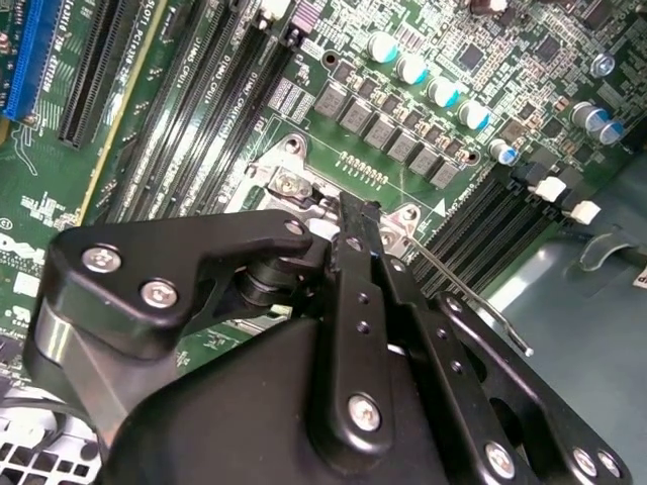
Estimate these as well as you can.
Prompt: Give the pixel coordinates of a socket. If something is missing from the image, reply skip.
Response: <290, 181>

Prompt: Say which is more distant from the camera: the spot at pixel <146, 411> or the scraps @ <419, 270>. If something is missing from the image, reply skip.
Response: skip

